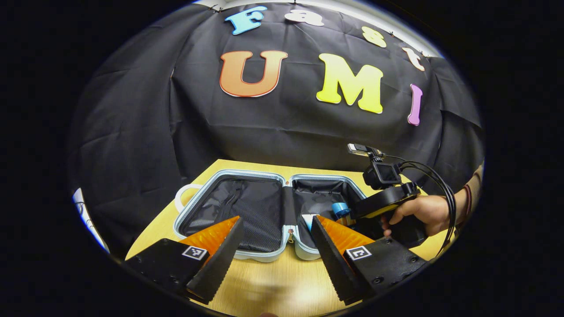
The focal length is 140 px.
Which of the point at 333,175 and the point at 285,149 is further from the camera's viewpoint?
the point at 285,149

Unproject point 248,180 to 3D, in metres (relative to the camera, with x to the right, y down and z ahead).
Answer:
(-0.103, 0.071, 0.440)

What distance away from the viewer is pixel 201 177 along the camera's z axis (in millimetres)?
476

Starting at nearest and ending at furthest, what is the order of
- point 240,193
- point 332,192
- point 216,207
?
point 216,207, point 240,193, point 332,192

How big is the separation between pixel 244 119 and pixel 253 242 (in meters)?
0.524

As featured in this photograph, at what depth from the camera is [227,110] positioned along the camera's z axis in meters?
0.545

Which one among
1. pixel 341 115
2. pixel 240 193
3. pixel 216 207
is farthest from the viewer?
pixel 341 115

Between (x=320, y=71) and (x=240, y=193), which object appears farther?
(x=320, y=71)

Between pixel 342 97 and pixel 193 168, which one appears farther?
pixel 193 168

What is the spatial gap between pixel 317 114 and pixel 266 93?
0.242 meters

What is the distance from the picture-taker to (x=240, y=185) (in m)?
0.414

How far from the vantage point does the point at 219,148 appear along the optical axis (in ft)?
2.078

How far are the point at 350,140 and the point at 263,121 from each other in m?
0.412

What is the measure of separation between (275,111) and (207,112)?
1.007ft

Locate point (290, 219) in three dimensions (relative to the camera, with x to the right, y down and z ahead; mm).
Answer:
(20, 133, 258)

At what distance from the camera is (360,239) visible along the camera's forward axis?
0.083 metres

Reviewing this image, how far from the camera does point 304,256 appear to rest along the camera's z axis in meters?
0.207

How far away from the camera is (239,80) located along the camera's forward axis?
0.498 metres

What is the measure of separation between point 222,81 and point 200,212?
58.6 cm

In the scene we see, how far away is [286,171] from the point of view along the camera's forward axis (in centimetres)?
62.1

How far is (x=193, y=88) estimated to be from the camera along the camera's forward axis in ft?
1.568

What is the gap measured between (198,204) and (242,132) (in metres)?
0.402

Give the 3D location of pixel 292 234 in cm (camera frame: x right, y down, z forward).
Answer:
(2.1, 15.2, 22.6)
